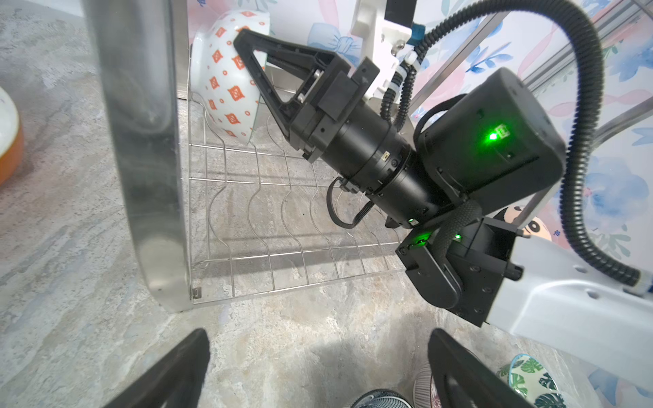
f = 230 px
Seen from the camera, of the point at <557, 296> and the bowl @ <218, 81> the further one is the bowl @ <218, 81>.
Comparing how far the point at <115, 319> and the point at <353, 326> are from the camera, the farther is the point at <353, 326>.
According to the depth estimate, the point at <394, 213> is 0.200 m from the camera.
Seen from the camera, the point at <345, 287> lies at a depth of 0.309 m.
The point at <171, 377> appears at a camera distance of 0.069 m.
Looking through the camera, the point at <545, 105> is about 0.574 m away.
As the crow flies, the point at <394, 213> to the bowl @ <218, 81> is 0.180 m.
